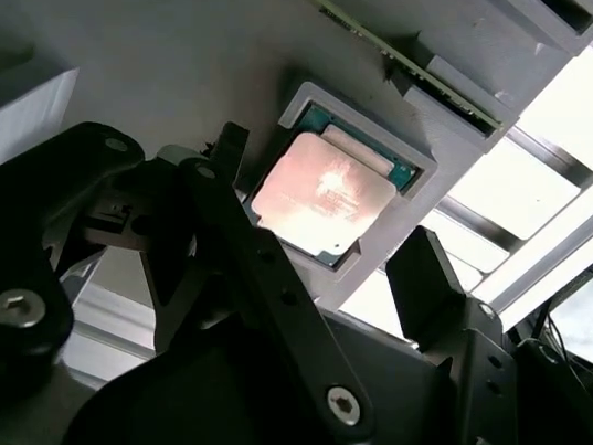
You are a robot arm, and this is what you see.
### The cpu at pixel (320, 195) — depth (cm)? Round it.
16 cm

### Find the distance between the spot at pixel (435, 193) and the camera. (Unit: cm) Round it.
18 cm

### So how far away from us is the spot at pixel (510, 349) in this picture (cm)? Round it.
11 cm

